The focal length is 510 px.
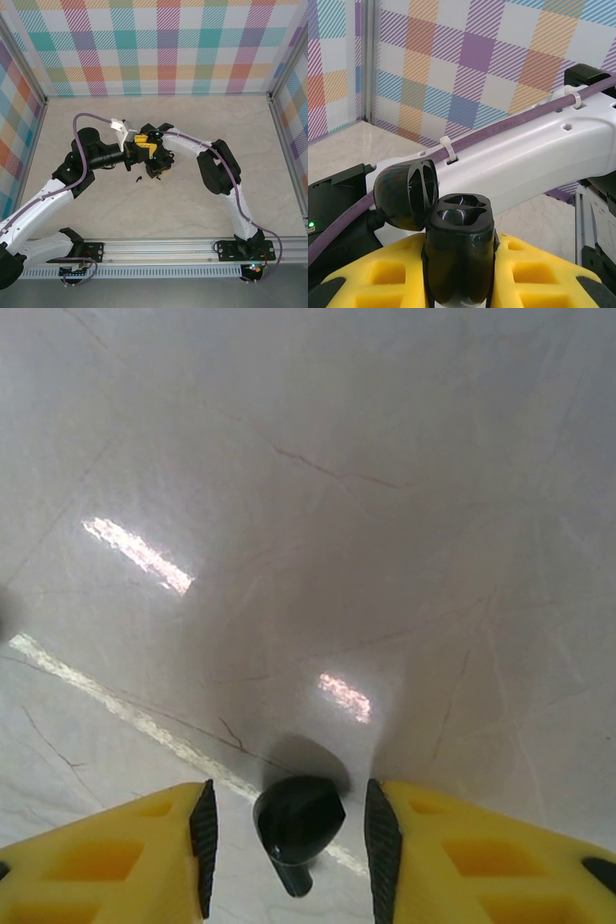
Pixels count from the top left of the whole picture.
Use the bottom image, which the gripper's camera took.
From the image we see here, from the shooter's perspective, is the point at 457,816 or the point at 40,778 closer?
the point at 457,816

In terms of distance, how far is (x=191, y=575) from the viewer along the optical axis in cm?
7.8

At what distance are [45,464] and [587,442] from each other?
7.4 cm

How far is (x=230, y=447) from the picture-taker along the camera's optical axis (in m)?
0.068

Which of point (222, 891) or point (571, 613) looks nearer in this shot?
point (571, 613)

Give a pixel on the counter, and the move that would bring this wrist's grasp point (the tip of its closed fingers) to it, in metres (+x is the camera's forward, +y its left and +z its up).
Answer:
(390,500), offset (-0.024, -0.015, 0.051)

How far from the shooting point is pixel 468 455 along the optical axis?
0.212 feet

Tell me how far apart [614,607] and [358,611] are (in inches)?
1.38

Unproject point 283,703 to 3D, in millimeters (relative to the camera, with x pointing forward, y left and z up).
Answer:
(88, 4, -15)

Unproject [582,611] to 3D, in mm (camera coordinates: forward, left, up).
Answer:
(72, -38, 1)

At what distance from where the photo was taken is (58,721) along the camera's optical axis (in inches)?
3.86

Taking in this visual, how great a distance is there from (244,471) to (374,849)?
0.065m

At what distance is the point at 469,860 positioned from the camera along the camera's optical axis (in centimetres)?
7.1

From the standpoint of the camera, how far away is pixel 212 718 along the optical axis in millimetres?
91

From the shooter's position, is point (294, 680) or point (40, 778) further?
point (40, 778)

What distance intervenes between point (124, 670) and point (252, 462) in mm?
45

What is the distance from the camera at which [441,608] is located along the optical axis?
75 mm

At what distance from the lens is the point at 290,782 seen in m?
0.093
